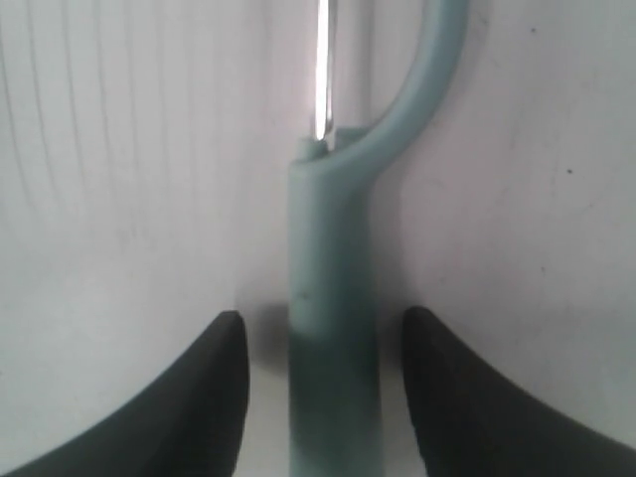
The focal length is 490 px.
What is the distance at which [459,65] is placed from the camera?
10.1 cm

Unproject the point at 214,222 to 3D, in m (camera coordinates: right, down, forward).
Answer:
(-0.024, 0.001, 0.116)

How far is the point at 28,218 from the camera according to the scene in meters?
0.119

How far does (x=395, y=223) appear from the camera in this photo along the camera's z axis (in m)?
0.113

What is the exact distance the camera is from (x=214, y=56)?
0.104 m

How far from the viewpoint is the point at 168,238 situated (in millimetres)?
118

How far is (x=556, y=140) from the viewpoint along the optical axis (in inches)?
4.11

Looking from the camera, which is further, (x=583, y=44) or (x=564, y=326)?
(x=564, y=326)

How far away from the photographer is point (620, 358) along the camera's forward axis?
12.0cm

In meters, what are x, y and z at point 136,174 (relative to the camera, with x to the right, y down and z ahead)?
(-0.042, -0.010, 0.113)

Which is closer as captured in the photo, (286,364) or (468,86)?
(468,86)

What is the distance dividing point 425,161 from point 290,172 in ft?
0.098

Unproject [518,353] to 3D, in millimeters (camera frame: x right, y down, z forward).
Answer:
(49, 33, 121)

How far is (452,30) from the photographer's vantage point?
0.095 m

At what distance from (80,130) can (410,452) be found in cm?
11.6

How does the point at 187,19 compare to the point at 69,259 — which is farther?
the point at 69,259

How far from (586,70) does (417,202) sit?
4.2cm

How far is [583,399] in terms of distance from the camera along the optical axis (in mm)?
124

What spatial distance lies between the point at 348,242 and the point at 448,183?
2.6 cm

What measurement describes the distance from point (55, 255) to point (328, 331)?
0.070 metres

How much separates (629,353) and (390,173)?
0.242 ft
